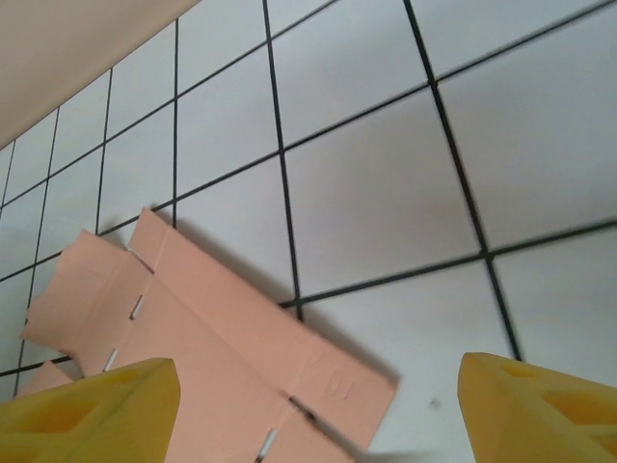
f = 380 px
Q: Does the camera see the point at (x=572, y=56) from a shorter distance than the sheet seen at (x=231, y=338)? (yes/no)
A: Yes.
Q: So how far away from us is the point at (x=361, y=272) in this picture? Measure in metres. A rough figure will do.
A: 0.20 metres.
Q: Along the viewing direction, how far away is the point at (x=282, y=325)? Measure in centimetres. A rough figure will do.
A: 21 centimetres.
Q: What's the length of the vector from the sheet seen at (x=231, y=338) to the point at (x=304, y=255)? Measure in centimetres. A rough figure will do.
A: 7 centimetres.
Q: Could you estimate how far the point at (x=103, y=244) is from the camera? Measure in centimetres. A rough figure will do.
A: 31 centimetres.
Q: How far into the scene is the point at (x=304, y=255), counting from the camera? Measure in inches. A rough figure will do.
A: 9 inches.
